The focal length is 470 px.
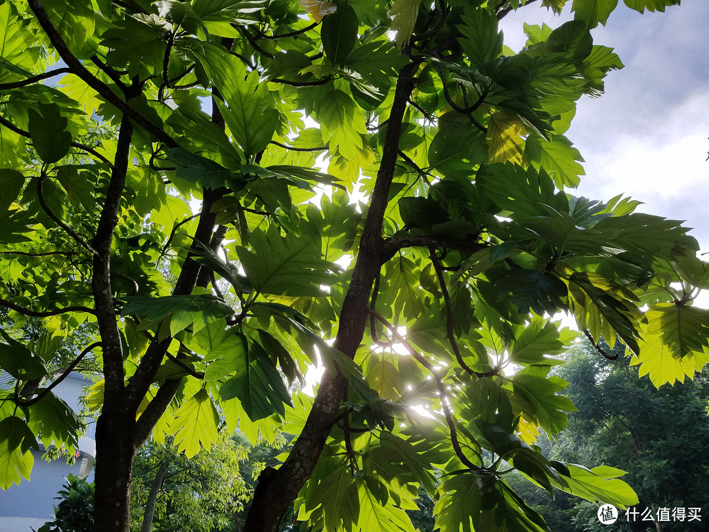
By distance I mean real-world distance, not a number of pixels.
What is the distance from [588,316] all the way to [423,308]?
0.27 m

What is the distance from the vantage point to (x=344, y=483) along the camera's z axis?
63 cm

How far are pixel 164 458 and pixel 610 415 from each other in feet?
62.3

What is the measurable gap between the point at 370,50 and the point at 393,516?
2.32 feet

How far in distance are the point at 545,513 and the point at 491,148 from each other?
22.8 meters

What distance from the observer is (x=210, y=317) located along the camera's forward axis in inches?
19.6

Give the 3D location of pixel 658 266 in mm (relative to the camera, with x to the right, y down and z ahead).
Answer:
(396, 0, 609)

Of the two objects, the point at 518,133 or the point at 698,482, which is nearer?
the point at 518,133

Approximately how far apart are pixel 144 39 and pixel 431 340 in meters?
0.66

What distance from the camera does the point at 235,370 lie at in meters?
0.53

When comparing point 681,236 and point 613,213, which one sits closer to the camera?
point 681,236

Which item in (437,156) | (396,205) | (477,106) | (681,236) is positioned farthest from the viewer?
(396,205)

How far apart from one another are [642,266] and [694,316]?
0.22m

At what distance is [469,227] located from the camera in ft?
2.14

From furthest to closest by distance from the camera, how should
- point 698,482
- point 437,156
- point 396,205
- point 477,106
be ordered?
point 698,482 → point 396,205 → point 437,156 → point 477,106

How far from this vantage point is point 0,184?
2.78 ft

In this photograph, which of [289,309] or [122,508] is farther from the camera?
[122,508]

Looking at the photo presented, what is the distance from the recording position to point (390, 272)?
83 cm

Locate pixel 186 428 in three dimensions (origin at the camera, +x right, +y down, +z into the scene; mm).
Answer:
(-325, 314, 903)

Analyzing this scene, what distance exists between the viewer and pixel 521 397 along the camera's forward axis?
74 centimetres

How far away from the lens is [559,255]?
513 millimetres

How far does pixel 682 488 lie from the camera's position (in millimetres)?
17219

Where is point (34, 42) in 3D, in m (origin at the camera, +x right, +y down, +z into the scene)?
(-0.72, -0.50, 1.05)
